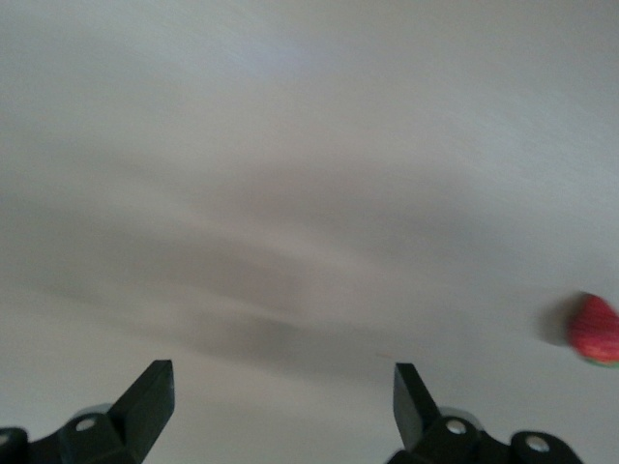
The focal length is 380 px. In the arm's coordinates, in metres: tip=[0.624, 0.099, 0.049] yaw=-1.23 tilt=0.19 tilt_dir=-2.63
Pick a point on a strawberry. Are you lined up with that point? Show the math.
Strawberry: at (594, 326)
Where the gripper would land: (289, 308)
Gap right in the image: about 0.175 m
Gap up in the image: about -0.010 m
Image right, in the arm's axes = (cos(yaw), sin(yaw)) = (cos(-1.23), sin(-1.23)) = (0.334, -0.942)
Image up, in the arm's axes = (-sin(yaw), cos(yaw)) = (0.942, 0.334)
Move = gap right * image right + gap up * image up = 0.175 * (0.334, -0.942) + (-0.010) * (0.942, 0.334) = (0.049, -0.168) m
Goal = tip + move = (0.624, 0.099) + (0.049, -0.168) = (0.673, -0.069) m
Length of the move = sqrt(0.049^2 + (-0.168)^2) = 0.175 m
Lined up (within 0.02 m)? 0.175 >= 0.02, so no
